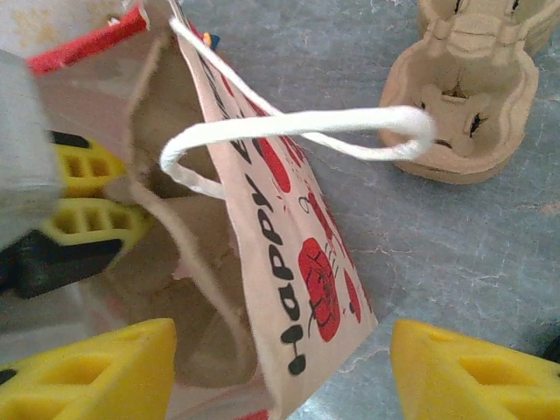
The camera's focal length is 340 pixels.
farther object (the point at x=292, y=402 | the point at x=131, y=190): the point at x=131, y=190
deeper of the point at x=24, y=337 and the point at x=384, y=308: the point at x=384, y=308
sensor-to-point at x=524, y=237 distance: 299mm
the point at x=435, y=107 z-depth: 298mm
